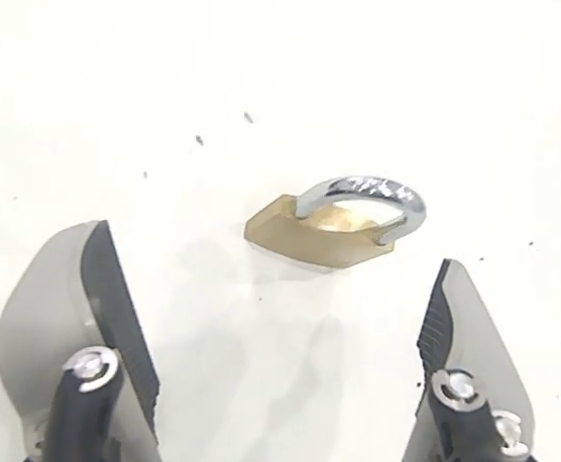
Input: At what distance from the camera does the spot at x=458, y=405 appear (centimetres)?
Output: 8.0 cm
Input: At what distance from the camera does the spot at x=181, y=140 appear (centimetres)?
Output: 18.1 cm
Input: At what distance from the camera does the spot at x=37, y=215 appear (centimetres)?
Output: 15.5 cm
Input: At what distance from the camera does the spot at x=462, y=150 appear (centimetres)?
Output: 23.7 cm
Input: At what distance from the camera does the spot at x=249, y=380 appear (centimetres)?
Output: 16.8 cm
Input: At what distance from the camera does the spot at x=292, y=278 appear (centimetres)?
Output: 18.4 cm
